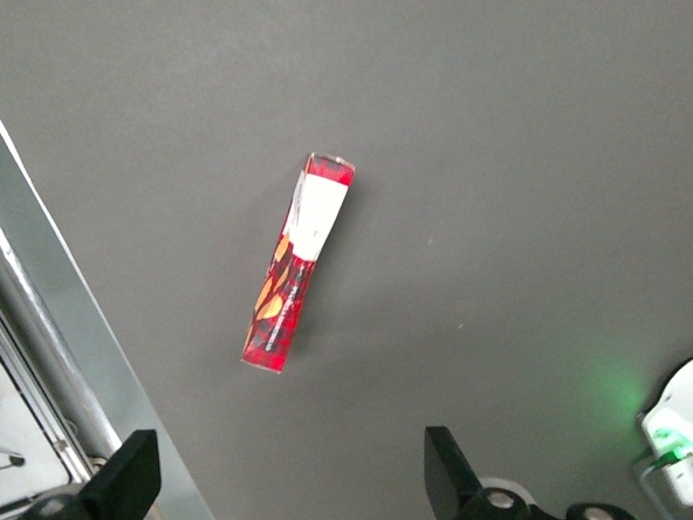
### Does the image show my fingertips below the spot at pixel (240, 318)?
yes

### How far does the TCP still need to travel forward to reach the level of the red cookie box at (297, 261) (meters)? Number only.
0.258

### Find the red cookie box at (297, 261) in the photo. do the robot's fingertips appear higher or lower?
lower

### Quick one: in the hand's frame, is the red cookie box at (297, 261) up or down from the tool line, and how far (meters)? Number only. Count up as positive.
0.033

